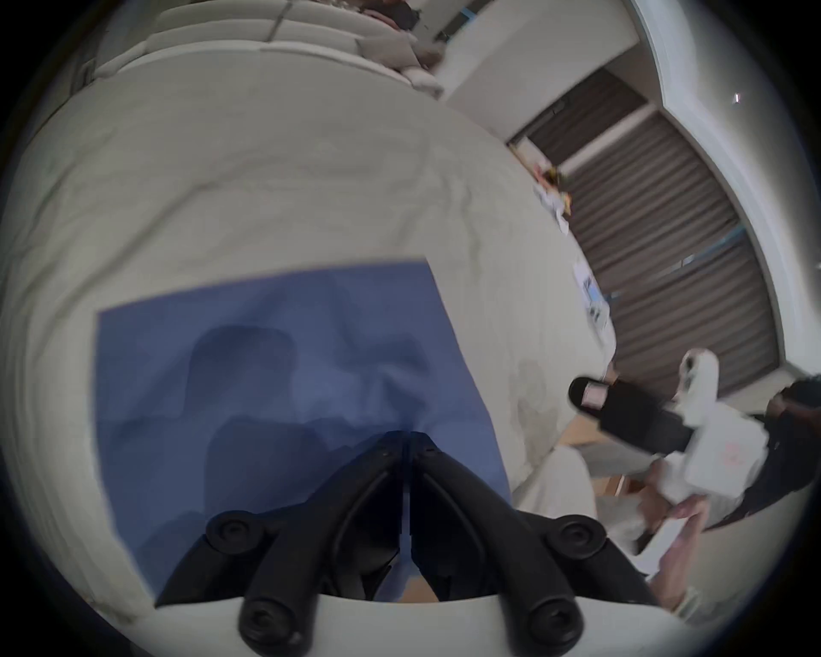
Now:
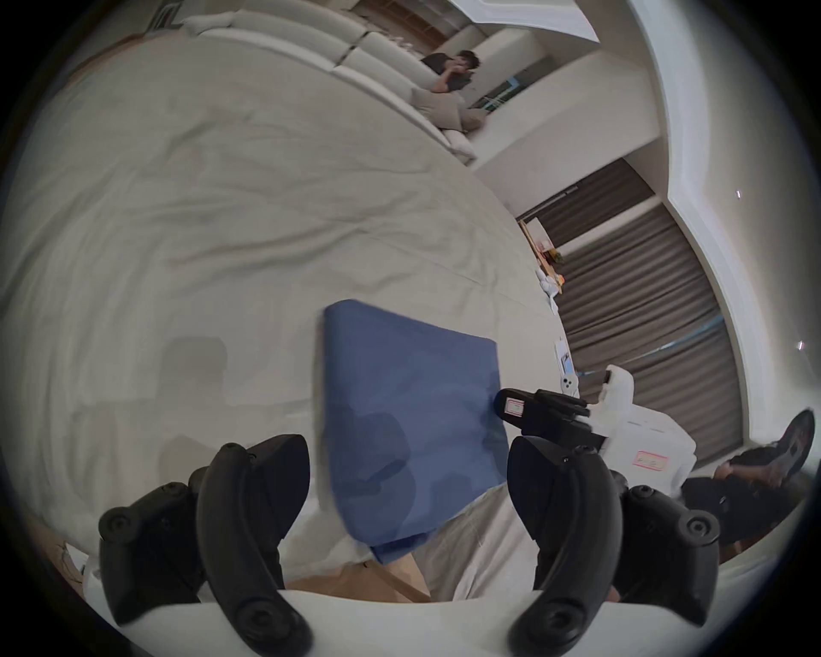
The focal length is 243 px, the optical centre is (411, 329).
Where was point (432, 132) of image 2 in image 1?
[388, 75]
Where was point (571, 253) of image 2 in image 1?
[573, 172]
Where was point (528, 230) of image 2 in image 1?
[521, 153]
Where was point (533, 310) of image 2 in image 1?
[536, 232]
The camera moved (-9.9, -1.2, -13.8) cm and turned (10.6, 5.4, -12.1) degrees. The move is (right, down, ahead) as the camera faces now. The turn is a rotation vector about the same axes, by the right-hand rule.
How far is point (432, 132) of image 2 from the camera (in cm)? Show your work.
Match in image 1: (388, 75)
Lens distortion: too large to triangulate
Estimated depth ≈ 145.1 cm
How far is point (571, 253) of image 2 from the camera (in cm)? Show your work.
Match in image 1: (573, 172)
Lens distortion: too large to triangulate
Estimated depth ≈ 286.6 cm
